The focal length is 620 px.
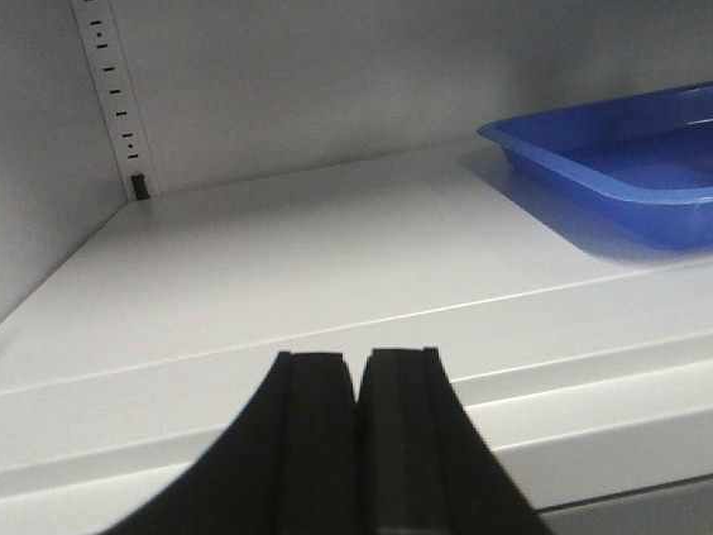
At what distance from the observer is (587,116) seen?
1.616 ft

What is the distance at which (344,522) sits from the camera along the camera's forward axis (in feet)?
0.240

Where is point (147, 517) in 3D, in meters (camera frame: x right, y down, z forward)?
(-0.023, 0.028, 0.071)

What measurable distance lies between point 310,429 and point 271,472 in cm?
1.0

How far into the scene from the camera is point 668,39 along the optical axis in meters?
0.604

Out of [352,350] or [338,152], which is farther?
[338,152]

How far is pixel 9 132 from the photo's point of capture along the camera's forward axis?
0.381 metres

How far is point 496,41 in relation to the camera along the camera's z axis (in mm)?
578

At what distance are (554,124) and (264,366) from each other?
13.52 inches

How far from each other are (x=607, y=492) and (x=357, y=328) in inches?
4.44

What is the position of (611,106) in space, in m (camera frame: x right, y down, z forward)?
(0.201, -0.127, 0.491)

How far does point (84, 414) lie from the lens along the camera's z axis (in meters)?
0.241

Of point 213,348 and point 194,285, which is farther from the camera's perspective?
point 194,285

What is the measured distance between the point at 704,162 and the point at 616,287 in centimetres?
20.9

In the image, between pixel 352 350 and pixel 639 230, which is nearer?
pixel 352 350

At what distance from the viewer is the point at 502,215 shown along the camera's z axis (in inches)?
14.76

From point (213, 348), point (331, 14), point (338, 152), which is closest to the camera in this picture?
point (213, 348)

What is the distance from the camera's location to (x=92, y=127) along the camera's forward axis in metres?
0.526

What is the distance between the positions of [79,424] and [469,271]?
181mm

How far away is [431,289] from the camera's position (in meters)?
0.293

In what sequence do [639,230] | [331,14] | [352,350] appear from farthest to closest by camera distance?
[331,14]
[639,230]
[352,350]

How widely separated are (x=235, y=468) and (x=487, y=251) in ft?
0.859

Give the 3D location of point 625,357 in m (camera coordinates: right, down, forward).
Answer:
(0.092, 0.031, 0.219)
